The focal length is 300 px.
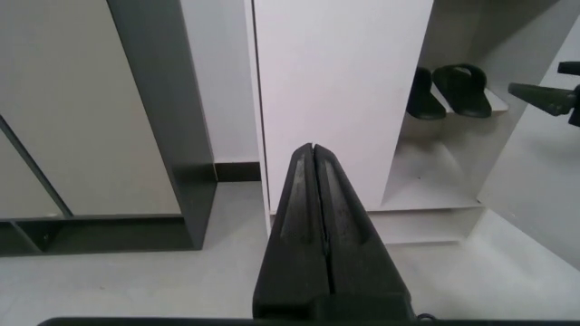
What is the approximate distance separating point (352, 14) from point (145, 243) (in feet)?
1.990

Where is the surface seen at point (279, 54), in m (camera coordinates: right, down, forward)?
(-0.013, -0.146, 0.390)

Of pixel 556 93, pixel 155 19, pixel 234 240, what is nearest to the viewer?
pixel 556 93

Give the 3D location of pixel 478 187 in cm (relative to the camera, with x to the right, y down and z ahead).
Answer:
(38.0, 4.4, 59.4)

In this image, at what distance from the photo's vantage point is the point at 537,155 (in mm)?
468

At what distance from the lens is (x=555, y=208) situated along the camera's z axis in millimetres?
466

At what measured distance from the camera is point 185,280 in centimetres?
60.2

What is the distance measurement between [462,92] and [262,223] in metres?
0.494

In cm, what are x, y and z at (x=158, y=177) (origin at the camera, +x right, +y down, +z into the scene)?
(-23.0, 1.9, 51.9)

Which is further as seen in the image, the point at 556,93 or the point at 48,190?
the point at 48,190

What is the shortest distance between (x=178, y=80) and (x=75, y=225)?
432 millimetres

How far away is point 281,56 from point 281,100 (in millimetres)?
63

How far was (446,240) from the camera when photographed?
64.9 centimetres

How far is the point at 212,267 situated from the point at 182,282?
6.4 cm

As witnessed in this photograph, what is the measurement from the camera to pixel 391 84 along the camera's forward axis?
425 mm

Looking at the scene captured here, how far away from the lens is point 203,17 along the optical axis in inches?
23.09

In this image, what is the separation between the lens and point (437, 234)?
0.658 meters

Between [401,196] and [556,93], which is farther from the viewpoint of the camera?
[401,196]

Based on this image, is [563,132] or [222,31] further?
[222,31]

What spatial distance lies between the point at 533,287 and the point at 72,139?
0.895m

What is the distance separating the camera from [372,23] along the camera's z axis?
371 millimetres

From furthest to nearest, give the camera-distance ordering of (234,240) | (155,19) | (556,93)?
(234,240), (155,19), (556,93)

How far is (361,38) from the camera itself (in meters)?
0.383
